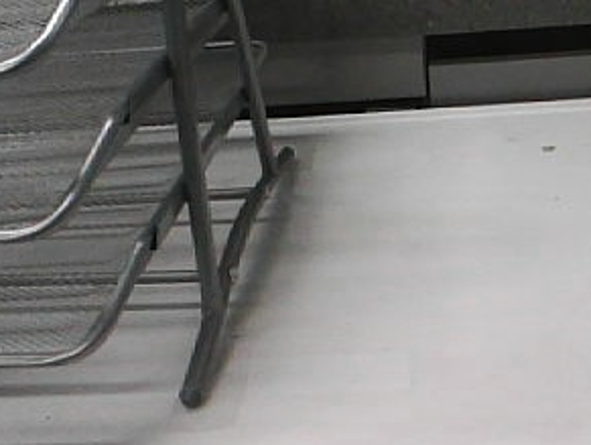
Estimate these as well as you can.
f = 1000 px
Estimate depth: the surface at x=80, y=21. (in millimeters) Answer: 393 mm
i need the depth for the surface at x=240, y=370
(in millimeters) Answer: 462 mm
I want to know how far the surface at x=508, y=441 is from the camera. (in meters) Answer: 0.391 m
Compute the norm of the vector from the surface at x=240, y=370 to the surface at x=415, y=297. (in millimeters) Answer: 98 mm
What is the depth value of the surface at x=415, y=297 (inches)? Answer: 19.7 in
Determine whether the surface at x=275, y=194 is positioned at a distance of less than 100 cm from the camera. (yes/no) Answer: yes
